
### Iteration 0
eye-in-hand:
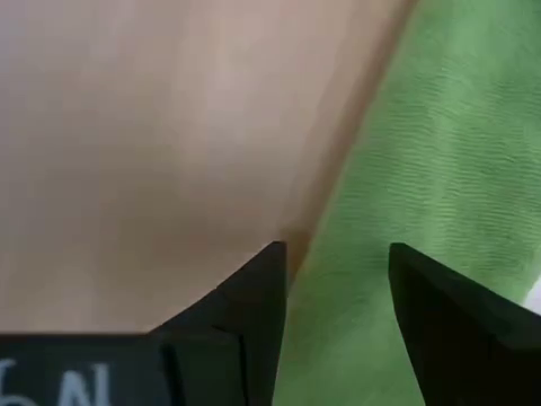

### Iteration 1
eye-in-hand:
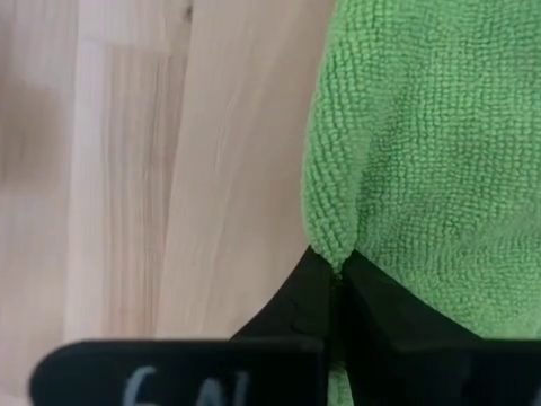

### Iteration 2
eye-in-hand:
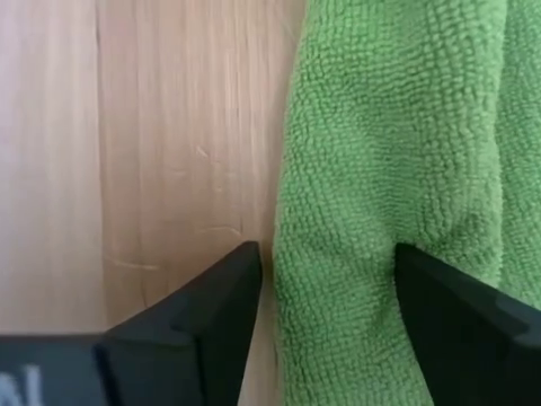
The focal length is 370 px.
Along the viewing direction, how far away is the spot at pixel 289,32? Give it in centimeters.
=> about 9.4 cm
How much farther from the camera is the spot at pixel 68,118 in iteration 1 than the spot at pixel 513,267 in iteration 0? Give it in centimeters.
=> 3.2 cm
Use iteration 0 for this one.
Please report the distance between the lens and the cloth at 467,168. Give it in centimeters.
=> about 12.0 cm
